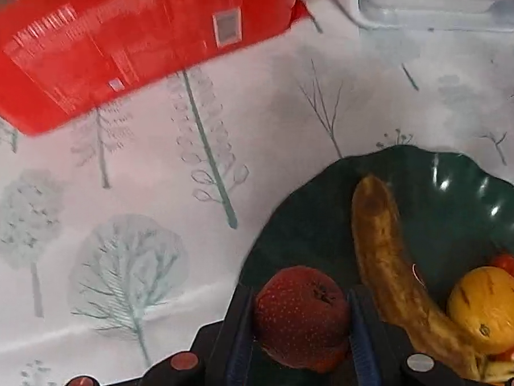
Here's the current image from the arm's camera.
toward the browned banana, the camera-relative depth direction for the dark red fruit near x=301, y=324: farther
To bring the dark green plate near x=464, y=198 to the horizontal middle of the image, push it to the left.
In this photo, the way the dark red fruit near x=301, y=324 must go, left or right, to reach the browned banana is right.
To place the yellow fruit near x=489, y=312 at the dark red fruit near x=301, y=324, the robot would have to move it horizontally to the left in the image.
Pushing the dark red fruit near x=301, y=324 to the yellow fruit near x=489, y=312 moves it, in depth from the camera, farther
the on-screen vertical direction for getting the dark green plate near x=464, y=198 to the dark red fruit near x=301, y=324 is down
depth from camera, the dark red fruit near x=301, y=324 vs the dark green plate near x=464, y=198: closer
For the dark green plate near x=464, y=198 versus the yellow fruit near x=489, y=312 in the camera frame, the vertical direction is up.
